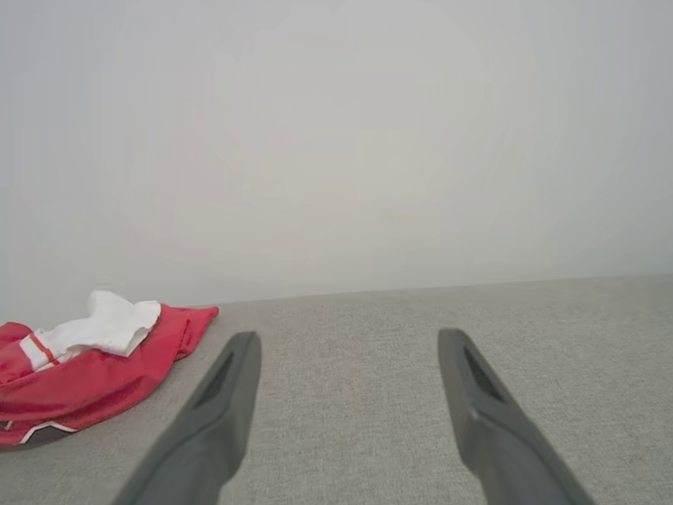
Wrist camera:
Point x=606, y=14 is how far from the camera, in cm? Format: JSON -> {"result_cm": 53.7}
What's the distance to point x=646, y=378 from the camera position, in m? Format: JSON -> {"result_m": 0.295}
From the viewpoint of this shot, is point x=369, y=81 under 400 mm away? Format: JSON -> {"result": false}
